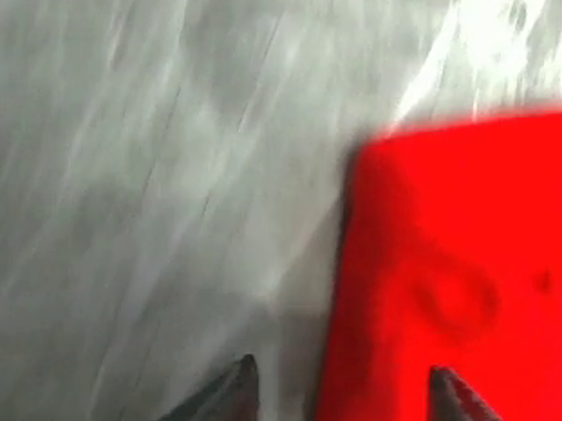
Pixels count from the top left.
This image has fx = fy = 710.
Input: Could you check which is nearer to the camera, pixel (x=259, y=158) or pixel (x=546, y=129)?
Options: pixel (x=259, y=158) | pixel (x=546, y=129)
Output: pixel (x=259, y=158)
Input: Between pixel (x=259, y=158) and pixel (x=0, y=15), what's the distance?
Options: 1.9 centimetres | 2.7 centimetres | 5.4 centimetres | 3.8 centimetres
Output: 5.4 centimetres
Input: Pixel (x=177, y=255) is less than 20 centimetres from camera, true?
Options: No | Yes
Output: Yes
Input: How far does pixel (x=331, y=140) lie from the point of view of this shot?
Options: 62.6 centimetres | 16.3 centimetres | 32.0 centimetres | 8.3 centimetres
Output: 16.3 centimetres
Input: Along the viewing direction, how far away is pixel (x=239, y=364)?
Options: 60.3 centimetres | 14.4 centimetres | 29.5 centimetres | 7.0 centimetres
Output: 14.4 centimetres
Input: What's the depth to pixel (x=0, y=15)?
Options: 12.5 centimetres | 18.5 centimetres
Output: 12.5 centimetres
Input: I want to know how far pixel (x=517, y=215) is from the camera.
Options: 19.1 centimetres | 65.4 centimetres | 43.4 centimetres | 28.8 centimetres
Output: 19.1 centimetres
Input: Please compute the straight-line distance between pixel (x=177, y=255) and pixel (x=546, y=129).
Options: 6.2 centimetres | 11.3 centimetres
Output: 11.3 centimetres
